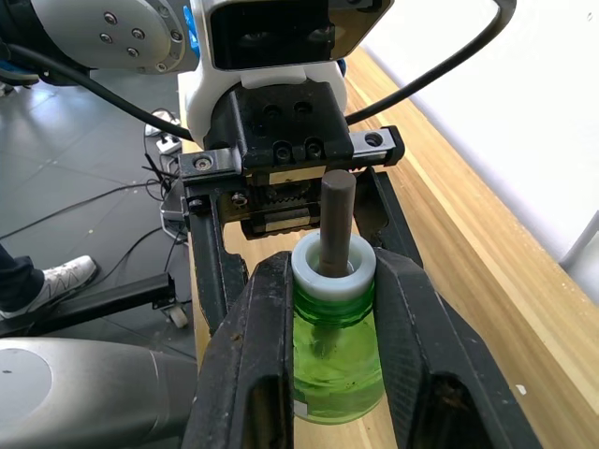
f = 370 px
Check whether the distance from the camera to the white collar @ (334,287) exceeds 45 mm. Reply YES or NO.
YES
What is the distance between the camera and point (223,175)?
129 mm
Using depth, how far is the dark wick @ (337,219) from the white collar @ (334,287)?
16 mm
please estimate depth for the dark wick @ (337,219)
79 mm
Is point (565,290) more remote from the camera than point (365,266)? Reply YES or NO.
YES
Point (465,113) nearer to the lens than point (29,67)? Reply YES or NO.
NO
